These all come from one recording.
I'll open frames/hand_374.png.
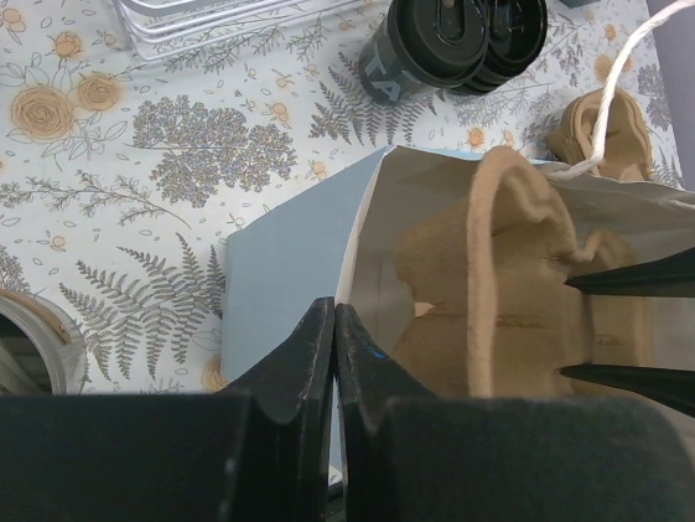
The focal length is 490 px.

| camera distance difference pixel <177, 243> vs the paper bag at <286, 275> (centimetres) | 12.9 |
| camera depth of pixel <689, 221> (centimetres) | 23.5 |
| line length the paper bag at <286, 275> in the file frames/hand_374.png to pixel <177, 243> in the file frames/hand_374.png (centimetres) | 16.5 |
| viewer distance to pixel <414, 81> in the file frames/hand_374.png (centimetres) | 38.3 |
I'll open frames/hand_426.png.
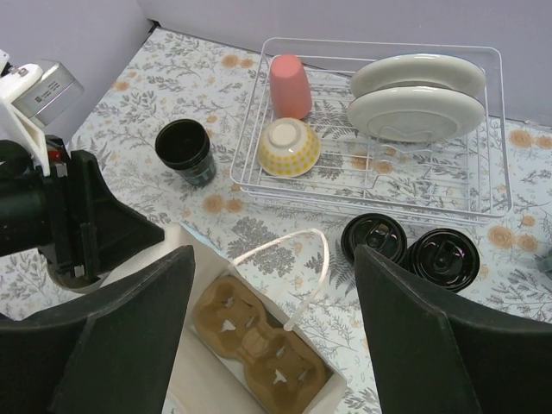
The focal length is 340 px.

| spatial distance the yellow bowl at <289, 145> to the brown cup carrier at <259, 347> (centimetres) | 32.5 |
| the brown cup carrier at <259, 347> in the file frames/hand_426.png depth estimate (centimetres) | 47.8 |
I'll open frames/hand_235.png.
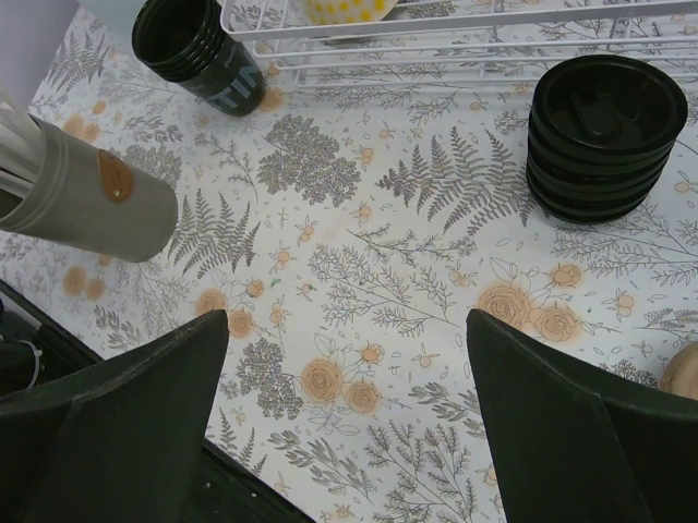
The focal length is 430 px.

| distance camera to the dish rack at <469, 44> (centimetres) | 38.4 |
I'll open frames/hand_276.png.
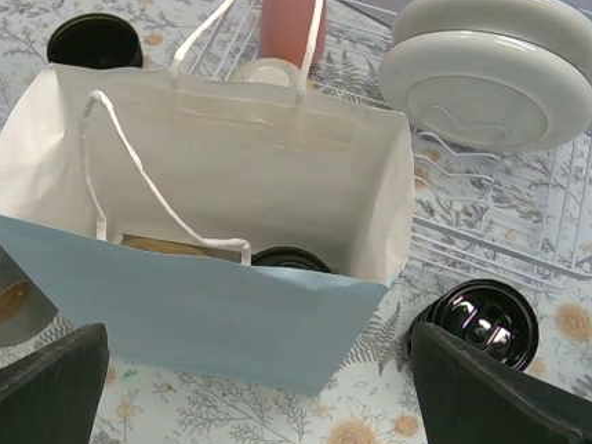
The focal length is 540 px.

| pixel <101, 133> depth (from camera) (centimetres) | 35.4 |
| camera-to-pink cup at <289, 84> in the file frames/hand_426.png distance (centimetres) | 57.6 |
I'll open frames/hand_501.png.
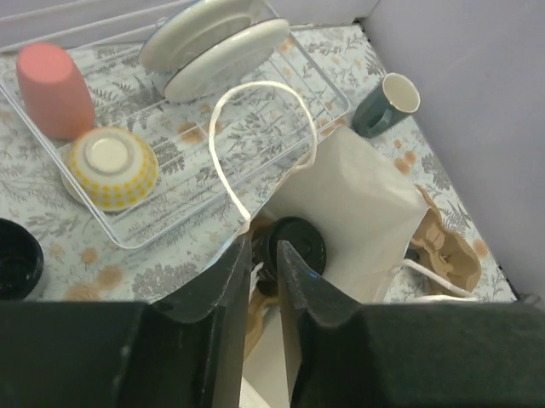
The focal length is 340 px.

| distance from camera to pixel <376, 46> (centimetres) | 82.5 |
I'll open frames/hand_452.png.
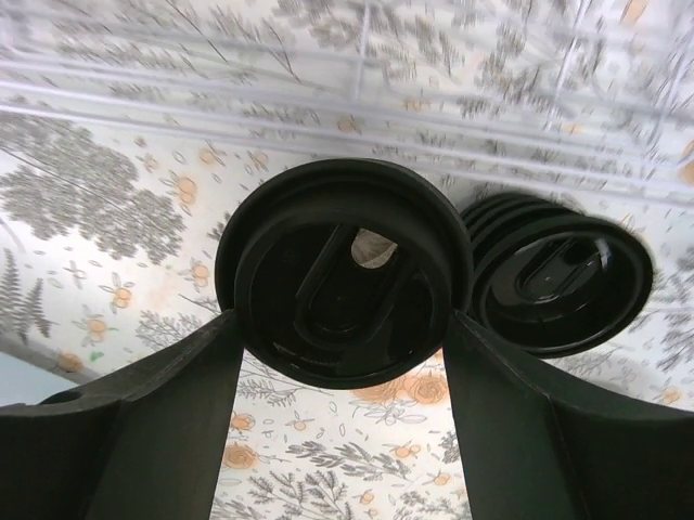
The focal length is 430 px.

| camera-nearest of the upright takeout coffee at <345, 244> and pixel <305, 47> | upright takeout coffee at <345, 244> |
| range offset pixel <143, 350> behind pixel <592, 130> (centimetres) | 6.2 |
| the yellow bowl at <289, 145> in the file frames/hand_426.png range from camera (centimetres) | 58.1 |
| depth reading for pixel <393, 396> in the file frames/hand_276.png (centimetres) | 50.7 |
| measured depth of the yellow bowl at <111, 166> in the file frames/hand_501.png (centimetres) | 40.5 |
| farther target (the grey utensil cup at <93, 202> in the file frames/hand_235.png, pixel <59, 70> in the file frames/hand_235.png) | pixel <59, 70> in the file frames/hand_235.png |
